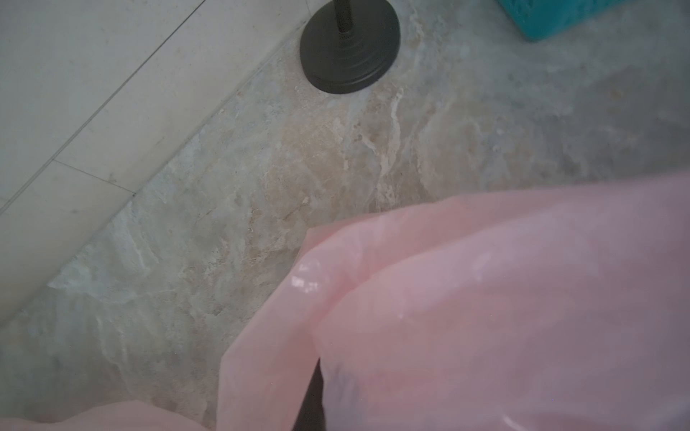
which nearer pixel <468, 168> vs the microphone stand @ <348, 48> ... Pixel <468, 168>.
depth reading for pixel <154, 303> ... 25.9 centimetres.
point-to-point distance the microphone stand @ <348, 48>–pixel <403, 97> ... 7.8 centimetres.
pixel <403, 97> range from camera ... 24.2 centimetres.
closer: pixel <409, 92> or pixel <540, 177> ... Pixel <540, 177>.
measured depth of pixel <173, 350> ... 24.3 centimetres.
